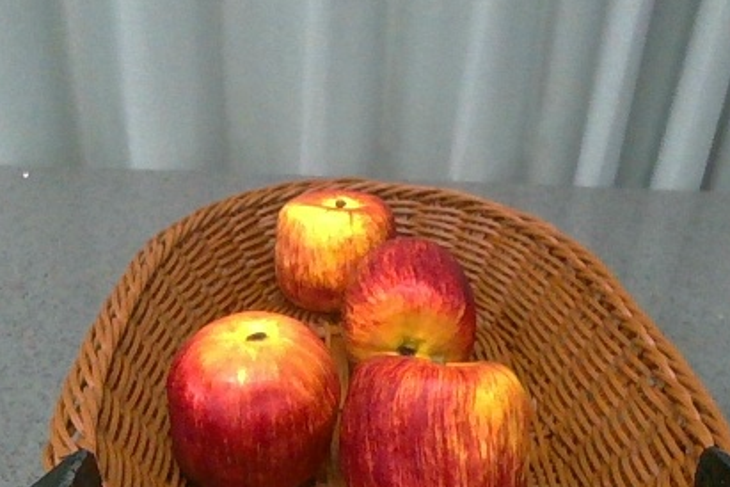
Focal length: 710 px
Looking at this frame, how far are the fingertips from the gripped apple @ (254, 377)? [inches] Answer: approx. 6.2 inches
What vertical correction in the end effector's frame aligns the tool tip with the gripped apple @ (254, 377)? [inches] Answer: 3.1 inches down
